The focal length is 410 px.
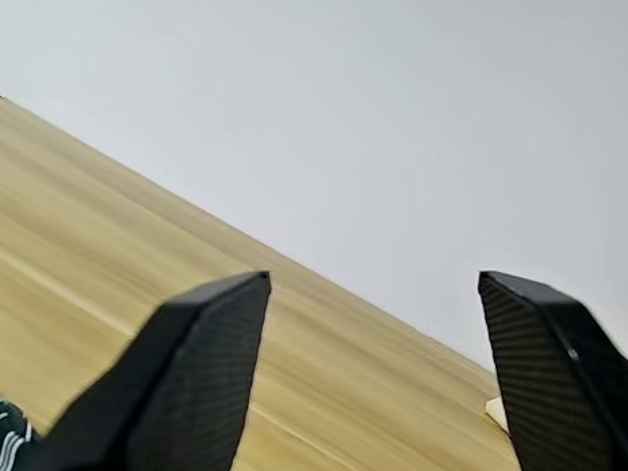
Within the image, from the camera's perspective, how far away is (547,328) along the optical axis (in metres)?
0.065

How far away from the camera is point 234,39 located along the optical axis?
0.633 meters

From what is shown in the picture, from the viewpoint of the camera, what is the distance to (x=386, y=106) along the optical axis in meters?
0.619

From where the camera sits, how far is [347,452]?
0.317 m

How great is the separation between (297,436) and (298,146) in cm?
44.6

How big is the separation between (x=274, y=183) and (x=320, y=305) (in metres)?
0.209

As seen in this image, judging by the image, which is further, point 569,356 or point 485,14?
point 485,14

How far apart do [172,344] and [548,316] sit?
0.200 feet

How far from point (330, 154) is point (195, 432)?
23.48 inches

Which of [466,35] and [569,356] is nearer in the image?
[569,356]

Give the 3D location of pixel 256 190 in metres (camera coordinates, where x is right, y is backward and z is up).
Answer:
(-0.091, -0.667, 0.072)

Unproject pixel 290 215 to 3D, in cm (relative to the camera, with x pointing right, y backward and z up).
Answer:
(-3.8, -66.6, 3.1)

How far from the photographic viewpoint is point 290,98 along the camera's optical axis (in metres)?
0.636

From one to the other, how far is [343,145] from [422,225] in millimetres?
177

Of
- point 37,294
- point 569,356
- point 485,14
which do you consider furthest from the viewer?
point 485,14

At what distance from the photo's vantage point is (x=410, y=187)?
0.635 meters

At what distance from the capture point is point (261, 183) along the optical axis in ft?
2.176

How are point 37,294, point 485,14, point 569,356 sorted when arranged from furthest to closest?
point 485,14 → point 37,294 → point 569,356

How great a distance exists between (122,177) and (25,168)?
15.0cm

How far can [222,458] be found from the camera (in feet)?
0.262

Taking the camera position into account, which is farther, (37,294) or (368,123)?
(368,123)

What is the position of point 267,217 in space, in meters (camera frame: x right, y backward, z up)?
(-0.075, -0.672, 0.029)

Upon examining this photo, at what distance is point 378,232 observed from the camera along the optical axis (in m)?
0.652
